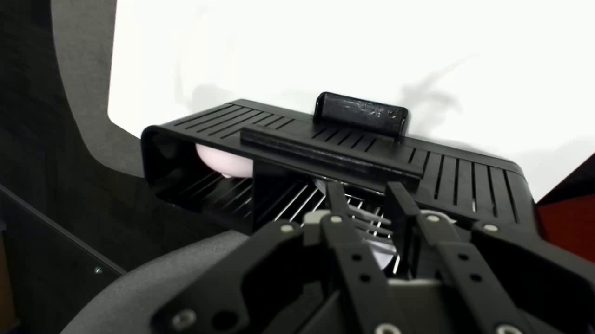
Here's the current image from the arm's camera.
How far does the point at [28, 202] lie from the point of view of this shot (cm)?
193.0 cm
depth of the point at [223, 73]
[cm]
32.9 cm
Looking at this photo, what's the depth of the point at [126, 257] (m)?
1.703 m
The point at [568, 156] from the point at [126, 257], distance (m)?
1.860 m
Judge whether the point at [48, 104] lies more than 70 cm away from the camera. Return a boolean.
true
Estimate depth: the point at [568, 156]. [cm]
24.0 cm
